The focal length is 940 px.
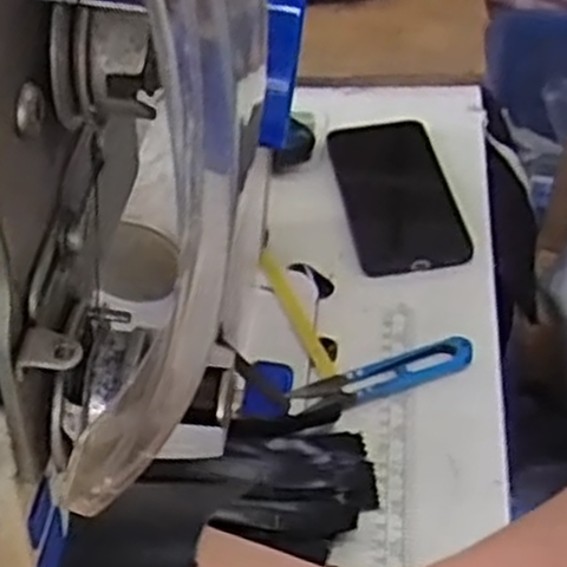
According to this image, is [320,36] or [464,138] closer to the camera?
[464,138]

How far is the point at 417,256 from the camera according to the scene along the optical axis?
630mm

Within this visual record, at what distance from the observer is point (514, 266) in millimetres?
649

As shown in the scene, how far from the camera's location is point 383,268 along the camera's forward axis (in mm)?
628

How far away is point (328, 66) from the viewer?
81.6cm

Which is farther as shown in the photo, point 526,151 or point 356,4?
point 526,151

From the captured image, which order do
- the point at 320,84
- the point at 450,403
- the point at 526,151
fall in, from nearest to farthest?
the point at 450,403 < the point at 320,84 < the point at 526,151

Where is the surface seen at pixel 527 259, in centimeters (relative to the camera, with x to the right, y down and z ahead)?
(17.1, -1.7, 65.5)

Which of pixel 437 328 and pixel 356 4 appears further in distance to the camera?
pixel 356 4

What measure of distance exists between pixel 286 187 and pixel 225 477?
0.953 feet

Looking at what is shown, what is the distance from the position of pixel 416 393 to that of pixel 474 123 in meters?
0.282

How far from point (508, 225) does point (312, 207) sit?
142 mm

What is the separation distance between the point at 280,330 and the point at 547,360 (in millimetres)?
310

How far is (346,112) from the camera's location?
77.2 centimetres

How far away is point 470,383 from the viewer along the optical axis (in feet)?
1.818

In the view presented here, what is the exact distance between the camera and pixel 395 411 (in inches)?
21.44

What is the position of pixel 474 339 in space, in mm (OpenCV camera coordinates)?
(118, 35, 575)

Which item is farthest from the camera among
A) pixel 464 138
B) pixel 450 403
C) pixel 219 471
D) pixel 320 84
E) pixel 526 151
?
pixel 526 151

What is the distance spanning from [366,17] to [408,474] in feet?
1.617

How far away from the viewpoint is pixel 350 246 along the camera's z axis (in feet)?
2.075

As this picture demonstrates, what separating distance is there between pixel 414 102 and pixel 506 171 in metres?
0.108

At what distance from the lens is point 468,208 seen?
65.6 centimetres

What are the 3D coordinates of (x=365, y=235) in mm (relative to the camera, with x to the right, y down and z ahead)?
(55, -32, 630)
